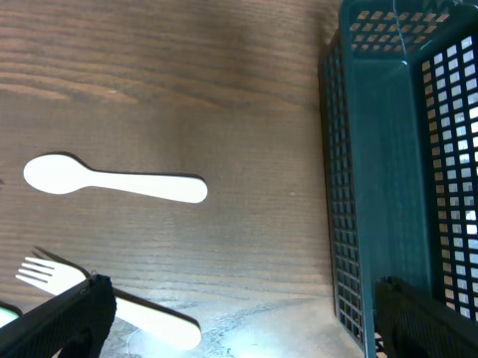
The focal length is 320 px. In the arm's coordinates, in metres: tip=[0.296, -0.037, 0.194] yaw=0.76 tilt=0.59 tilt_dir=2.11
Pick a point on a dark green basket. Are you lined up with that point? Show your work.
Dark green basket: pixel (419, 179)
Going straight down, the gripper lands at: (207, 242)
Offset right in the picture: about 0.213 m
Offset up in the picture: about 0.062 m
Picture right, in the arm's axes = (cos(yaw), sin(yaw)) = (cos(0.76), sin(0.76)) = (0.725, 0.689)
Picture up, in the arm's axes = (-sin(yaw), cos(yaw)) = (-0.689, 0.725)
Move = offset right * picture right + offset up * picture up = 0.213 * (0.725, 0.689) + 0.062 * (-0.689, 0.725) = (0.112, 0.192) m
Goal = tip + move = (0.296, -0.037) + (0.112, 0.192) = (0.408, 0.155) m
Length of the move = sqrt(0.112^2 + 0.192^2) = 0.222 m
Lined up (within 0.02 m)? 0.222 >= 0.02, so no
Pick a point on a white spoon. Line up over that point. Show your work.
White spoon: pixel (56, 174)
Going straight down, the gripper lands at: (207, 242)
Offset right in the picture: about -0.134 m
Offset up in the picture: about 0.059 m
Picture right, in the arm's axes = (cos(yaw), sin(yaw)) = (cos(0.76), sin(0.76)) = (0.725, 0.689)
Picture up, in the arm's axes = (-sin(yaw), cos(yaw)) = (-0.689, 0.725)
Move = offset right * picture right + offset up * picture up = -0.134 * (0.725, 0.689) + 0.059 * (-0.689, 0.725) = (-0.138, -0.050) m
Goal = tip + move = (0.296, -0.037) + (-0.138, -0.050) = (0.158, -0.087) m
Length of the move = sqrt((-0.138)^2 + (-0.050)^2) = 0.147 m
Lined up to begin with (within 0.02 m)? 0.147 >= 0.02, so no
